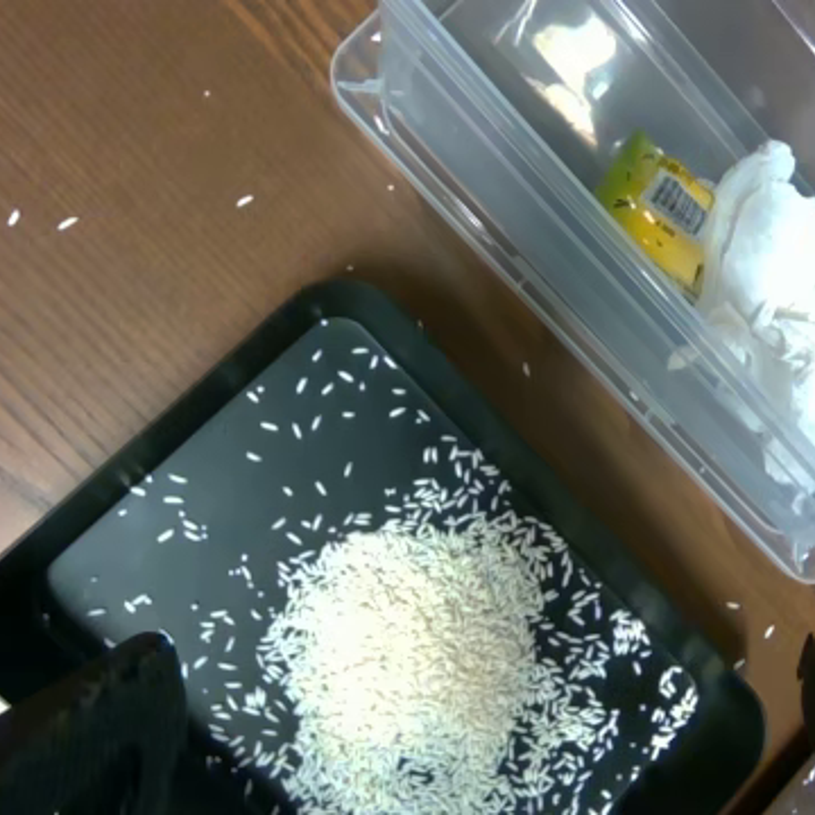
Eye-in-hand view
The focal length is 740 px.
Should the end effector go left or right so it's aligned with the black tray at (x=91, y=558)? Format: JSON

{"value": "left"}

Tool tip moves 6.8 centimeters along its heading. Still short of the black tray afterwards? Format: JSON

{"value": true}

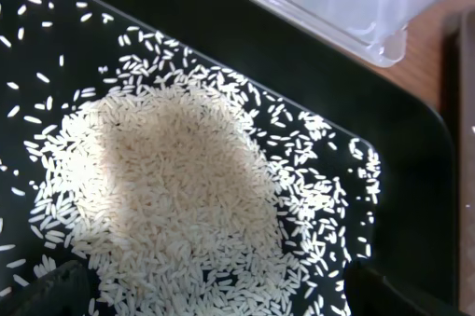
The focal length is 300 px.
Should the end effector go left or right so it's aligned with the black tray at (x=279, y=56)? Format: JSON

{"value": "right"}

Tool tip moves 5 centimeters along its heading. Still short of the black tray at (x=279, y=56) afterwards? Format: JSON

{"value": true}

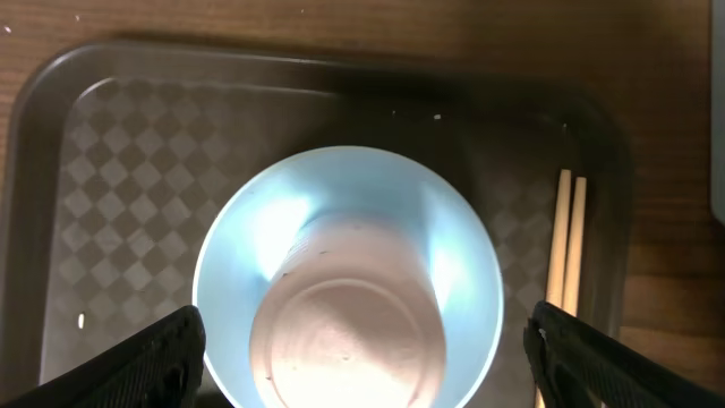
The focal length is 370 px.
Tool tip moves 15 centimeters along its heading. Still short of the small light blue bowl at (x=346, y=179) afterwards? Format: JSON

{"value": false}

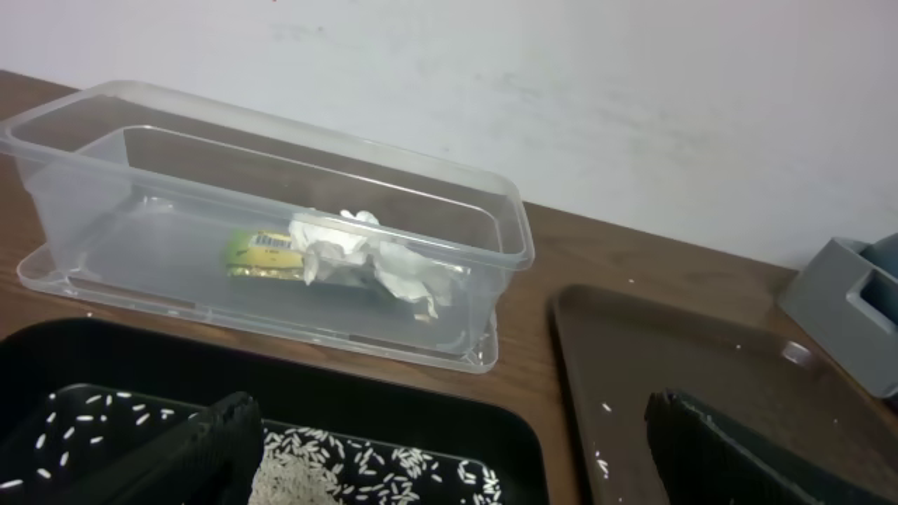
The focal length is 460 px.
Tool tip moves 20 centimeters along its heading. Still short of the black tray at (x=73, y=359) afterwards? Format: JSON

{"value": false}

